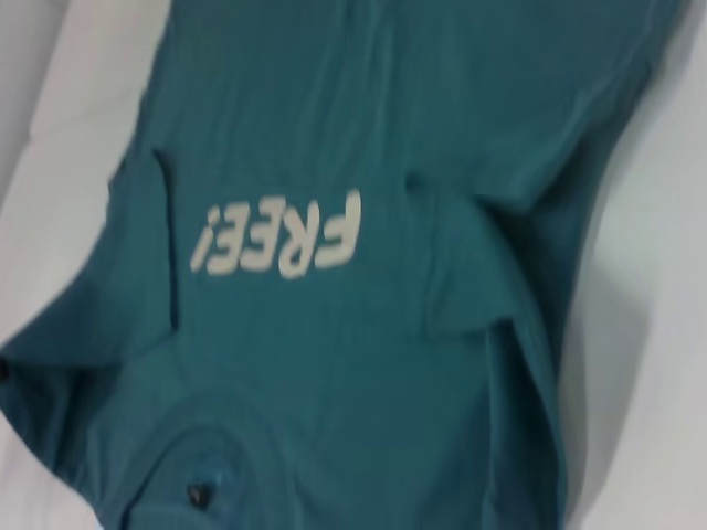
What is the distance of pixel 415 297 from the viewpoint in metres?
0.355

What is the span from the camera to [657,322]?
271 mm

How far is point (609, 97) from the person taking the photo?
0.313 meters

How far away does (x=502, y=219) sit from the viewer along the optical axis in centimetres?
33.3

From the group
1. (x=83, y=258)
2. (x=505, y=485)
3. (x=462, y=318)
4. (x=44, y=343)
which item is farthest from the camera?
(x=83, y=258)

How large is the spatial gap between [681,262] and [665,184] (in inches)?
1.41

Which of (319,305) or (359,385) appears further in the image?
(319,305)

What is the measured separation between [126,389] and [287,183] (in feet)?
0.675

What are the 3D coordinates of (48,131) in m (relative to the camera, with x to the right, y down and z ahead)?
(-0.388, -0.170, 0.844)

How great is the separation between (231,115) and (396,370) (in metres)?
0.294

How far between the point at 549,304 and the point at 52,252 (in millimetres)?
580

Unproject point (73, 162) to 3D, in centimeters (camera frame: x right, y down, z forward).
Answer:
(-31.9, -11.8, 75.3)

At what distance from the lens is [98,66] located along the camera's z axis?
0.796 metres

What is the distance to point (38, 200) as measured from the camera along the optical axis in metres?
0.792

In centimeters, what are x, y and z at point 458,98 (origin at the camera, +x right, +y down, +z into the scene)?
(5.7, -9.6, 38.2)

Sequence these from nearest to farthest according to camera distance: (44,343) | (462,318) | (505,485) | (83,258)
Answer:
1. (505,485)
2. (462,318)
3. (44,343)
4. (83,258)

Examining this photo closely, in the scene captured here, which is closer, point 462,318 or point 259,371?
point 462,318

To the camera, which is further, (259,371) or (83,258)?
(83,258)

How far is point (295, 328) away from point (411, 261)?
9.3 centimetres

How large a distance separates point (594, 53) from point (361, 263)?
0.542 feet

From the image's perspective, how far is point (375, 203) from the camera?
40.2cm

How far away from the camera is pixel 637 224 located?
0.289 meters

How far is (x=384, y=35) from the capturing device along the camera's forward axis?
17.60 inches
